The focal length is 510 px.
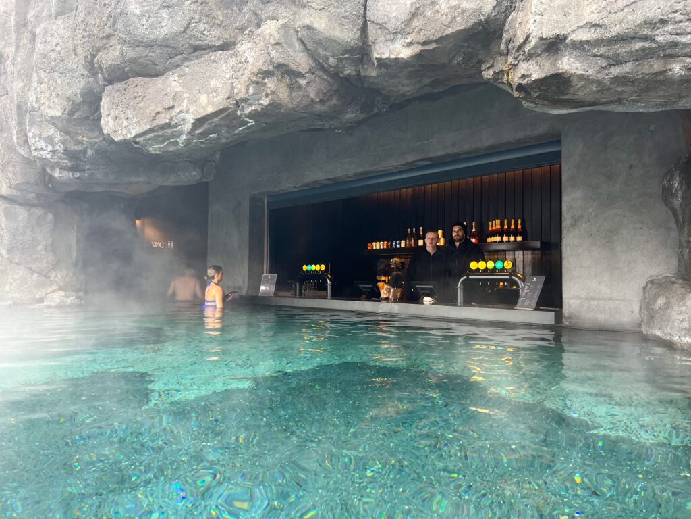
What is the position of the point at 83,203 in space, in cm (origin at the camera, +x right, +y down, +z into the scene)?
(-515, -109, 998)

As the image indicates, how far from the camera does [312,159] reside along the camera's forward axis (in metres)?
8.79

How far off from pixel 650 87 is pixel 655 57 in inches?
9.8

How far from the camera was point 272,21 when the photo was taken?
462cm

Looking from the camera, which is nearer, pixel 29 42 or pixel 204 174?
pixel 29 42

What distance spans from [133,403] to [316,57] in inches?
134

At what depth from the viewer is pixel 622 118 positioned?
526cm

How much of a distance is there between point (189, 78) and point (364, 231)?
5743 millimetres

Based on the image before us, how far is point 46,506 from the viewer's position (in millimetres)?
1398

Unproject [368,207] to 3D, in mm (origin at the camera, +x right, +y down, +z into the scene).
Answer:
(468, -1069, 10531)

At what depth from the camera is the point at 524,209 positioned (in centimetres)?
782

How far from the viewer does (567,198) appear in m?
5.65

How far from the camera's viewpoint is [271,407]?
7.64 feet

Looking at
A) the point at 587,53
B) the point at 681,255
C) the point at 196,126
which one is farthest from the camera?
the point at 196,126

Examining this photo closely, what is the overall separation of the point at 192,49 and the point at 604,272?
15.9ft

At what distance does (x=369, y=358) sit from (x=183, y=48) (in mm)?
3706

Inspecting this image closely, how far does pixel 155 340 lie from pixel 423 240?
214 inches

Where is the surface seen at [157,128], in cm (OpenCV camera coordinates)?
(-212, -148, 575)

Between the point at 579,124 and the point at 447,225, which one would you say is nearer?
the point at 579,124

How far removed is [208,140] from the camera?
19.7ft

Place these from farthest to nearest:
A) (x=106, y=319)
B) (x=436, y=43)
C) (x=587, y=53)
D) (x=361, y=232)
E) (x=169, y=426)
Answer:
(x=361, y=232) → (x=106, y=319) → (x=436, y=43) → (x=587, y=53) → (x=169, y=426)

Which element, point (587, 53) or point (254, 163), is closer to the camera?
point (587, 53)

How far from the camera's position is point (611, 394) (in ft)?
8.40
